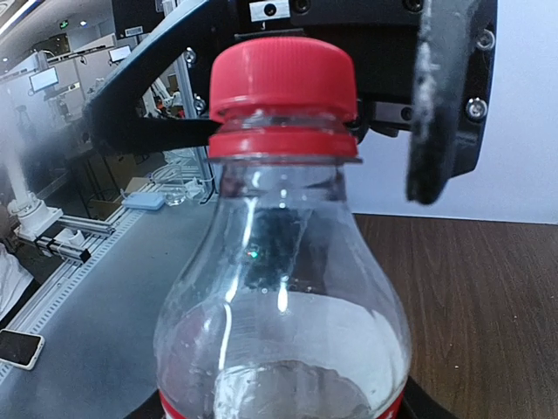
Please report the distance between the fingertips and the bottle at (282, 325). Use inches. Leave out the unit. 2.1
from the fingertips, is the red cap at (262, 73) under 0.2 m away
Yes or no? yes
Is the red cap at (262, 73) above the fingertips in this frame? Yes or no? yes
